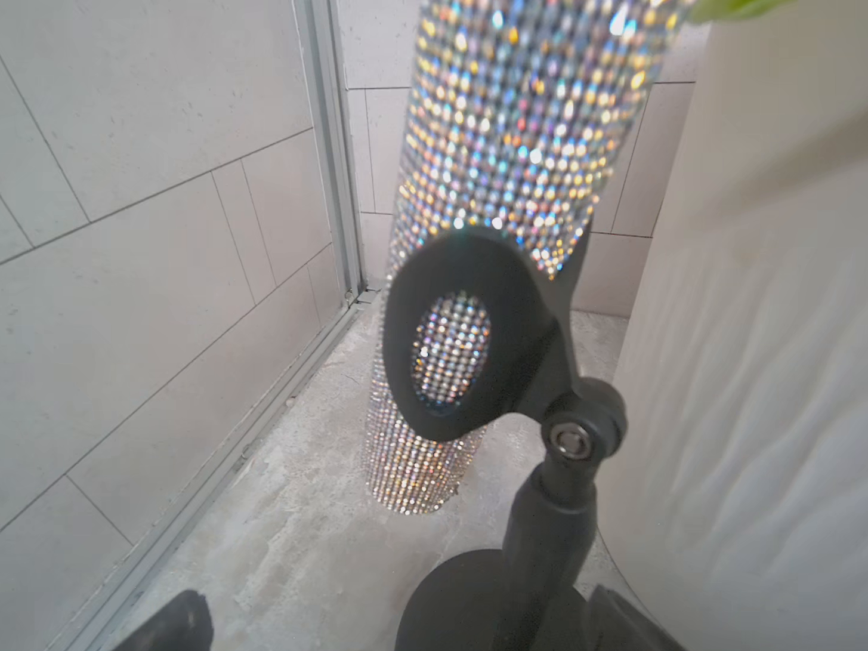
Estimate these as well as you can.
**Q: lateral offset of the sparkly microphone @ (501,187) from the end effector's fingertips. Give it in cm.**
Right by 1.9 cm.

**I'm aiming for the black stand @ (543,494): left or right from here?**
Right.

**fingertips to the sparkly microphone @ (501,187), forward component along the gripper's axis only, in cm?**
Approx. 2.2 cm.

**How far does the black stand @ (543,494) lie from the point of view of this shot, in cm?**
Approx. 10.8 cm.

